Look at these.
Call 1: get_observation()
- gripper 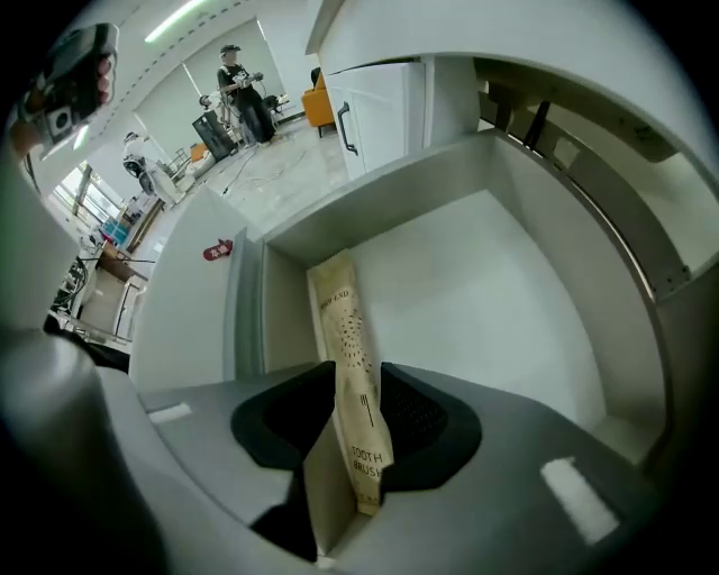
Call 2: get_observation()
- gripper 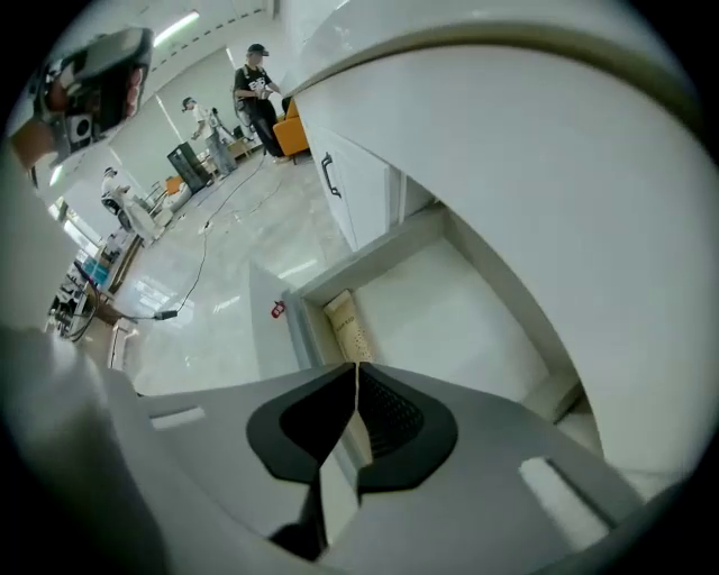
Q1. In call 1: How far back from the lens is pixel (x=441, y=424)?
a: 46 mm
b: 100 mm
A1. a

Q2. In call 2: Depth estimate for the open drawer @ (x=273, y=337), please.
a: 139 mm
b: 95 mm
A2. a

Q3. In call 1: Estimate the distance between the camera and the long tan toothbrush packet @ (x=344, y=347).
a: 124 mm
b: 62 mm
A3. a

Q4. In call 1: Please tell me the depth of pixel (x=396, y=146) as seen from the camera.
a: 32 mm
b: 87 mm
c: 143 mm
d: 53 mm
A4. c

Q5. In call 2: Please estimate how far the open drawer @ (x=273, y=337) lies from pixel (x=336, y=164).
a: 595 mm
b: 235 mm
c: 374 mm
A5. c

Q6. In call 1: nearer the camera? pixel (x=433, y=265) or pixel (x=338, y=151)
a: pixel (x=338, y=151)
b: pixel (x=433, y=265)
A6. b

